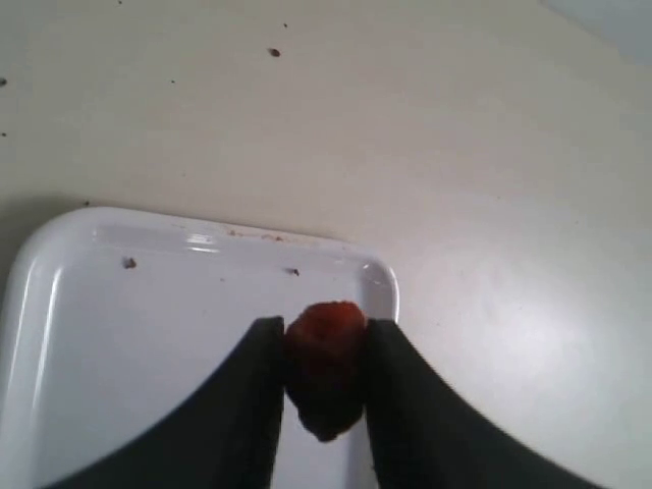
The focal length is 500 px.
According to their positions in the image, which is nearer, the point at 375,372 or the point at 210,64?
the point at 375,372

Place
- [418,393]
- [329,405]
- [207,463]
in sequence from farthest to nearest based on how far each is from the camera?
1. [329,405]
2. [418,393]
3. [207,463]

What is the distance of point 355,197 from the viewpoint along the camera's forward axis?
29.8 cm

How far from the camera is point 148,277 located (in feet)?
0.73

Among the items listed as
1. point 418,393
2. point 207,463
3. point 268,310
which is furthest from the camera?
point 268,310

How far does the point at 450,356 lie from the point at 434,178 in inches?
4.75

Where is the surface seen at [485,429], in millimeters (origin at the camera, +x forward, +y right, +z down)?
(74, 24, 30)

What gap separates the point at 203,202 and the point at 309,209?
0.06 metres

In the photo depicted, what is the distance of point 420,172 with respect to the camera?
1.085ft

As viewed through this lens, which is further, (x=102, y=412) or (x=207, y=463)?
(x=102, y=412)

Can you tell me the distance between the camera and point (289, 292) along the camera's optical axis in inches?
10.51

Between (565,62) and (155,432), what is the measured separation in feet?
1.55

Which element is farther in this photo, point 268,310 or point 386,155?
point 386,155

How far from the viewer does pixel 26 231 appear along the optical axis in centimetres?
19.8

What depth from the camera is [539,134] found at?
41.5 centimetres

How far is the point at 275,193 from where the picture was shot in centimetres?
26.5

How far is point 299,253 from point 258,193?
0.127 feet

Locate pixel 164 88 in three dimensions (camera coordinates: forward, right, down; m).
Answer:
(0.232, -0.074, -0.062)

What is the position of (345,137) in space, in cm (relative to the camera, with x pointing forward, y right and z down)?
(29.5, 1.3, -5.0)

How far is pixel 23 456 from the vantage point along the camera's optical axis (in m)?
0.19

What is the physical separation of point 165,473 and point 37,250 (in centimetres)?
16.4

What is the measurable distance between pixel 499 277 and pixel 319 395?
30.0 cm

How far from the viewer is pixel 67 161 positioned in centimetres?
20.7
